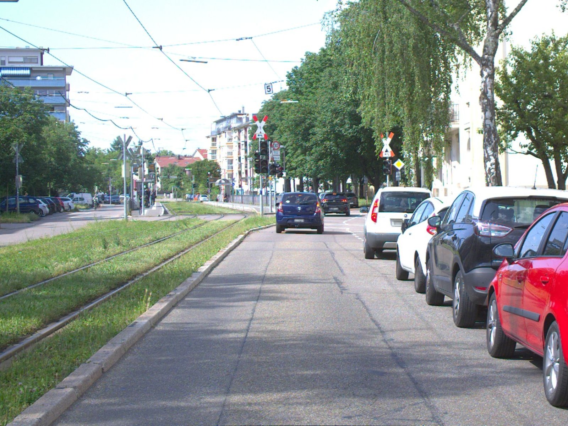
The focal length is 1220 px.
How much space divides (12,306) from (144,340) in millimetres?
3899

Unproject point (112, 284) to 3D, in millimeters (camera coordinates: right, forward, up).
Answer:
(-2681, 19024, -1111)

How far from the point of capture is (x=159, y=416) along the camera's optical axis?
323 inches

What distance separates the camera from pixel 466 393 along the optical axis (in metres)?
9.26

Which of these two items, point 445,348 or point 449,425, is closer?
point 449,425

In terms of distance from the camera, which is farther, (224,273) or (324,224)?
(324,224)

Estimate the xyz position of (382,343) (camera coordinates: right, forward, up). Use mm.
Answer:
(992, 12230, -1302)

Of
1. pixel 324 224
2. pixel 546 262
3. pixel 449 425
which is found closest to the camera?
pixel 449 425

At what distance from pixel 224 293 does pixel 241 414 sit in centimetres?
1005

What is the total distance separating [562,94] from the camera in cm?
4126

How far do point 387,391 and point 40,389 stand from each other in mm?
2652

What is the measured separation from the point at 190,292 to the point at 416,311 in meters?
3.48

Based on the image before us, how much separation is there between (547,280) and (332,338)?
13.0 ft

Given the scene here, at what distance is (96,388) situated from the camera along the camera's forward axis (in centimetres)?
913

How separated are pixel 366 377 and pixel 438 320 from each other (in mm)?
4666

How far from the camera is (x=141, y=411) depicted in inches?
328

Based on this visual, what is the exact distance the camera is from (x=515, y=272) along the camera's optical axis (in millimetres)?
10488

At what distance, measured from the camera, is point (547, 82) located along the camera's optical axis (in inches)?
1621

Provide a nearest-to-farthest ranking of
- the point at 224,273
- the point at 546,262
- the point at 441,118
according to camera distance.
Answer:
the point at 546,262, the point at 224,273, the point at 441,118

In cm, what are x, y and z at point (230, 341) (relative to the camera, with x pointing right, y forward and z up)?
(-53, 1214, -127)

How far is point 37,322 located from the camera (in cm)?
1348

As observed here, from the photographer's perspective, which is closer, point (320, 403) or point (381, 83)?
point (320, 403)

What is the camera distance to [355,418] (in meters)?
8.26
